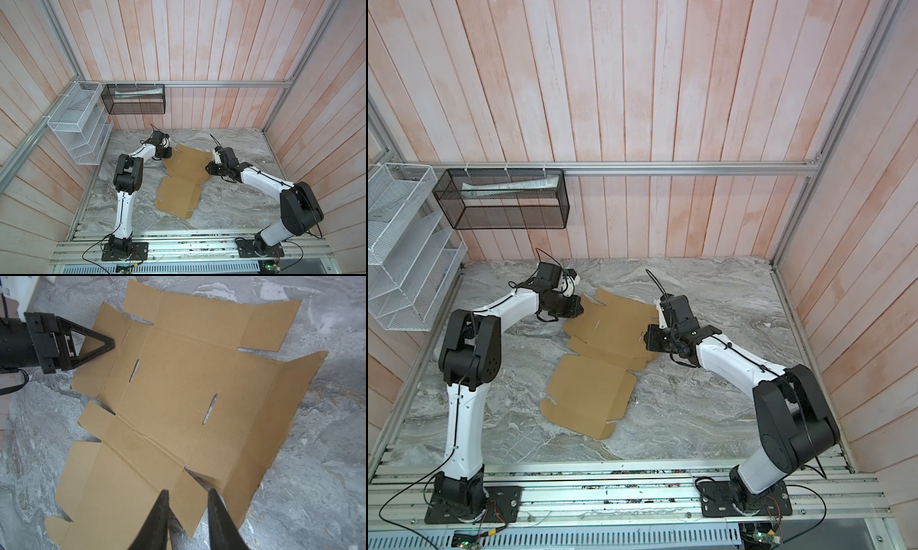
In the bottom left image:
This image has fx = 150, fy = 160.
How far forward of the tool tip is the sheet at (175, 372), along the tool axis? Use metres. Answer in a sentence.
The sheet at (175, 372) lies ahead of the gripper tips, along the gripper axis, by 0.161 metres.

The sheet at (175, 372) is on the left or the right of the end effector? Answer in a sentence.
Relative to the end effector, the sheet at (175, 372) falls on the left.

